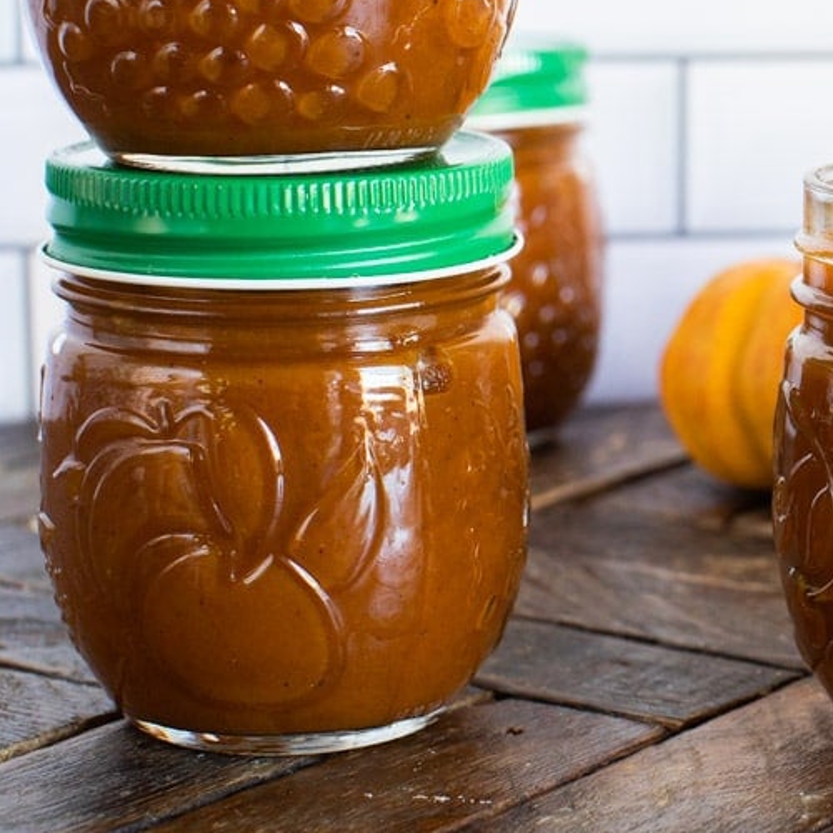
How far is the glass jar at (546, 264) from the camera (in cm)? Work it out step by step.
Endpoints: (524, 40), (561, 426)
Actual size ≈ 7.5 cm
Size in the image = √((561 − 524)² + (426 − 40)²) = 388 px
Focal length ≈ 4400 px
Depth = focal length × actual size ÷ size in the image = 4400 × 7.5 ÷ 388 = 85.1 cm
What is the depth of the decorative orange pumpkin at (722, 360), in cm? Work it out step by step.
Endpoints: (758, 257), (720, 482)
Actual size ≈ 4.2 cm
Size in the image = √((758 − 720)² + (482 − 257)²) = 228 px
Depth = focal length × actual size ÷ size in the image = 4400 × 4.2 ÷ 228 = 81.1 cm
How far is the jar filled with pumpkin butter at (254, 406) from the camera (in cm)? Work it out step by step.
Endpoints: (324, 159), (320, 753)
Actual size ≈ 8.7 cm
Size in the image = √((324 − 320)² + (753 − 159)²) = 594 px
Depth = focal length × actual size ÷ size in the image = 4400 × 8.7 ÷ 594 = 64.4 cm
